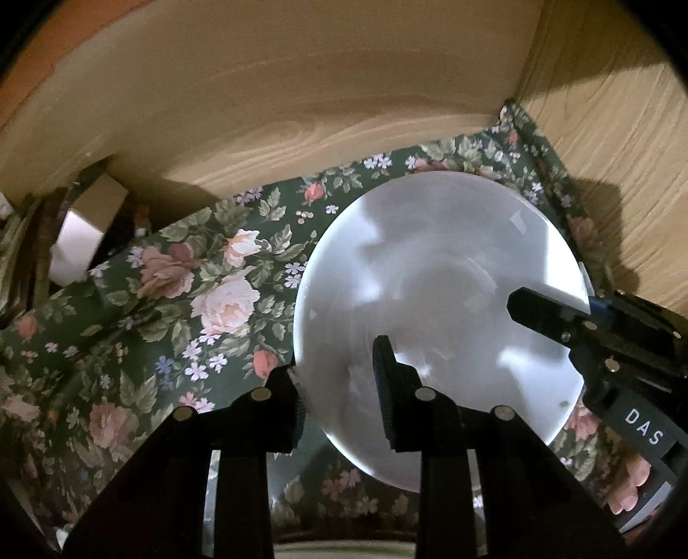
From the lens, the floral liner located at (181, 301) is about 17.9 cm away.
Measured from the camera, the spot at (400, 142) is 25.2 cm away.
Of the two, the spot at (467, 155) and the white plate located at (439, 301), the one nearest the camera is the white plate located at (439, 301).
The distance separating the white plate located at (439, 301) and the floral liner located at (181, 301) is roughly 18.5 cm.
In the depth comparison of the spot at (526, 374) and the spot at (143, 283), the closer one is the spot at (526, 374).
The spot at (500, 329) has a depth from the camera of 13.2 cm.
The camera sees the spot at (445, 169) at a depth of 25.7 cm.
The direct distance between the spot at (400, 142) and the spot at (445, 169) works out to 5.7 cm.
